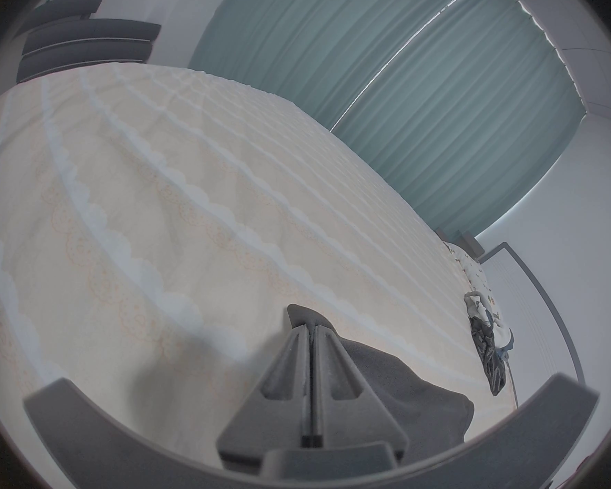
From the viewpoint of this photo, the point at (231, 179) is 0.172 meters away.
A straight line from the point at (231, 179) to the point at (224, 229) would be 0.070 meters long.
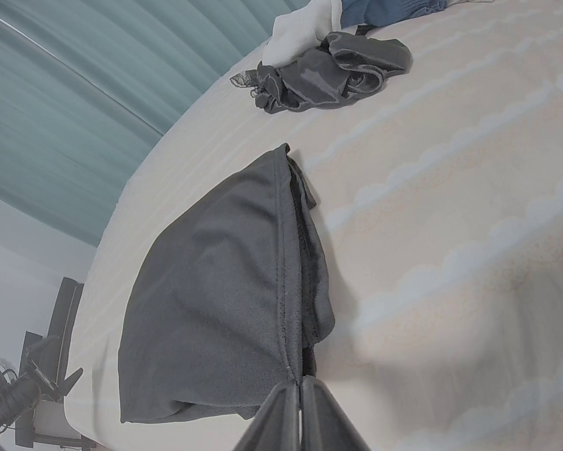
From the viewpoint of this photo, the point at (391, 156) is 0.163 meters away.
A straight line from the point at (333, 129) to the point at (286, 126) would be 0.085 meters long.
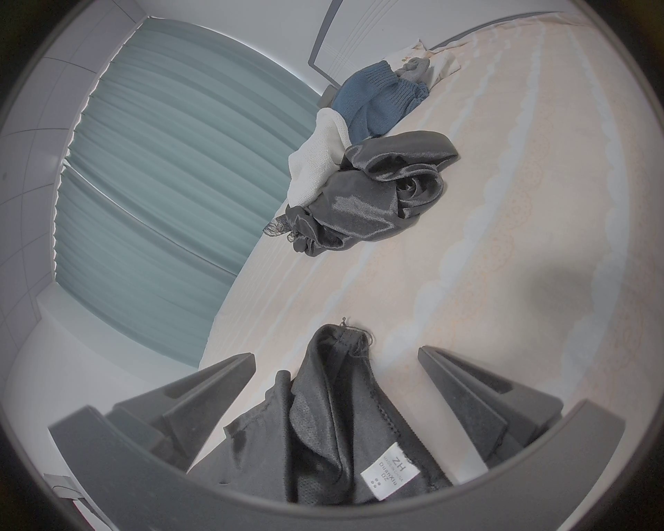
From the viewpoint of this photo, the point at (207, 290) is 1.537 meters away.
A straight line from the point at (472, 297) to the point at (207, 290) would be 1.962 meters long.
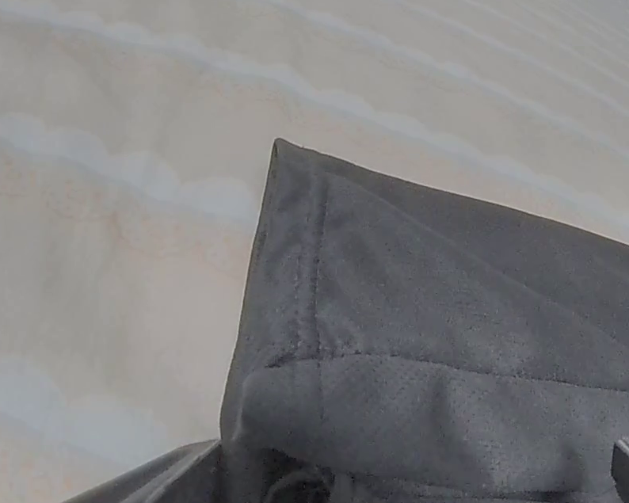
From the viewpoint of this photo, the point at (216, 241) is 0.130 meters away.
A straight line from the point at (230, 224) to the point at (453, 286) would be 0.074 meters long.
